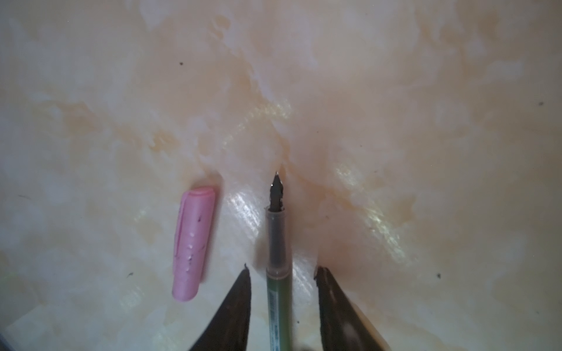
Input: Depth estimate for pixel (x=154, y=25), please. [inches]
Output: 3.5 in or so.
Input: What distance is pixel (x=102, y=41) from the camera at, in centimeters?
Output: Close to 9.3 cm.
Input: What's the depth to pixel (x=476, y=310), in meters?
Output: The depth is 0.093 m.
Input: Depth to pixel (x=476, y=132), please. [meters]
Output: Somewhere near 0.079 m.
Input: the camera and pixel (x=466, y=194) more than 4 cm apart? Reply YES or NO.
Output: YES
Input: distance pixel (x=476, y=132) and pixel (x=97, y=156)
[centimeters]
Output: It comes to 18.0 cm.
